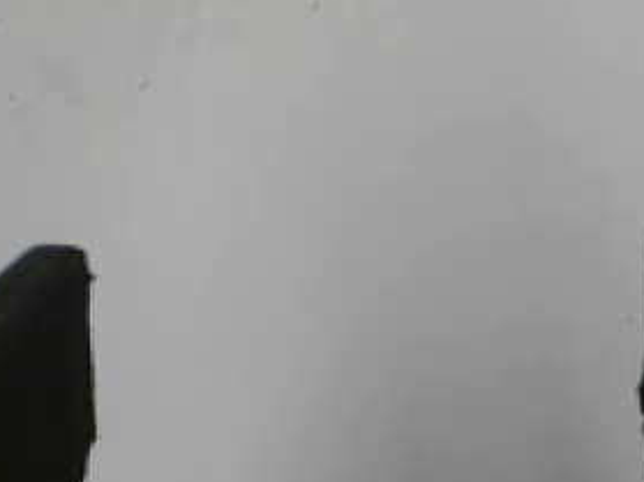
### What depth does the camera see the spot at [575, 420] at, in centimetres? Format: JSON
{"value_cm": 35.8}

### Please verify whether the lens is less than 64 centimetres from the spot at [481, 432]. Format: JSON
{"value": true}

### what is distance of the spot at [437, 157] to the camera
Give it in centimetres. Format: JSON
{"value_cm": 40.7}

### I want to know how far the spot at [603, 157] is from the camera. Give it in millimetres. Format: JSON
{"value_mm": 404}

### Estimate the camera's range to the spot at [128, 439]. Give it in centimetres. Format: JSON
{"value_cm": 36.3}

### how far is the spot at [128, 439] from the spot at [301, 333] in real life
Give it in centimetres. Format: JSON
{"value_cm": 6.2}

